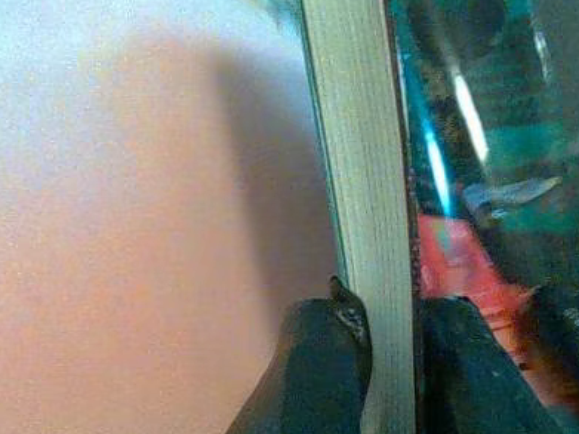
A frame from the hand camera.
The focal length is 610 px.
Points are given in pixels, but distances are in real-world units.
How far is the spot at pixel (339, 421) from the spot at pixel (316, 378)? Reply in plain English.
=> I get 0.3 inches.
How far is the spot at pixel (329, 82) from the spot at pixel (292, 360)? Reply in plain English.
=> I get 1.6 inches.
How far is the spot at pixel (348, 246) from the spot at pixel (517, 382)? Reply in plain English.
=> I get 1.2 inches.
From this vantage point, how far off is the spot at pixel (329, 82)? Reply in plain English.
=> About 3.5 inches.
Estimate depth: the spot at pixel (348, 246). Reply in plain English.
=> The depth is 3.5 inches.
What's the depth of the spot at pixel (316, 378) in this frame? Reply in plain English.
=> 2.8 inches.
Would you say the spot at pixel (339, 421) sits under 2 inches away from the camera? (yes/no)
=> No.
